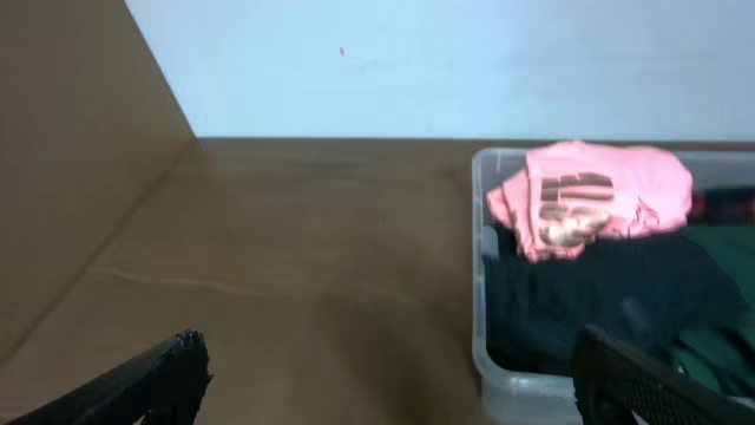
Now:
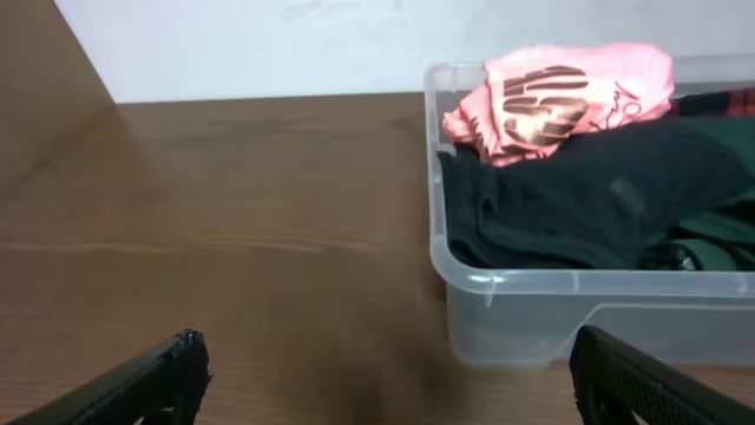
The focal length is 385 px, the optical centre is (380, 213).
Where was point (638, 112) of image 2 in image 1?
[656, 224]
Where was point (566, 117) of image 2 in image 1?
[593, 226]
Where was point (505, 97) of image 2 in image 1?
[541, 200]
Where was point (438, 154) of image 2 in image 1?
[482, 255]
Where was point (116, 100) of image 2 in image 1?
[196, 134]
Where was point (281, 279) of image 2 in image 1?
[344, 326]
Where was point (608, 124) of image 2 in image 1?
[629, 232]
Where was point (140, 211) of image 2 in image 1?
[226, 252]
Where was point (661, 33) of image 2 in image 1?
[704, 96]
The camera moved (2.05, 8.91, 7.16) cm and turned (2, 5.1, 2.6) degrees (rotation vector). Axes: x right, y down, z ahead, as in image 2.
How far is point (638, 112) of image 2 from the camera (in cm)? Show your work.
Match in image 1: (656, 224)
Lens distortion: small
With the camera's turn undone = (656, 224) rotated by (-2, -5.1, -2.6) degrees = (608, 225)
Shift in y = 225 - 112 = 113 px
Pixels from centre = 225 - 213 = 12 px
Depth = (focal length * move down - pixels from centre * move ahead) / shift = (385 * 8.91 - 12 * 7.16) / 113 = (3430.35 - 85.92) / 113 = 3344.43 / 113 = 29.6 cm
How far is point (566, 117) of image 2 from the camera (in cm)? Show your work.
Match in image 1: (593, 226)
Lens distortion: small
With the camera's turn undone = (593, 226) rotated by (-2, -5.1, -2.6) degrees = (551, 230)
Shift in y = 230 - 117 = 113 px
Pixels from centre = 230 - 213 = 17 px
Depth = (focal length * move down - pixels from centre * move ahead) / shift = (385 * 8.91 - 17 * 7.16) / 113 = (3430.35 - 121.72) / 113 = 3308.63 / 113 = 29.3 cm
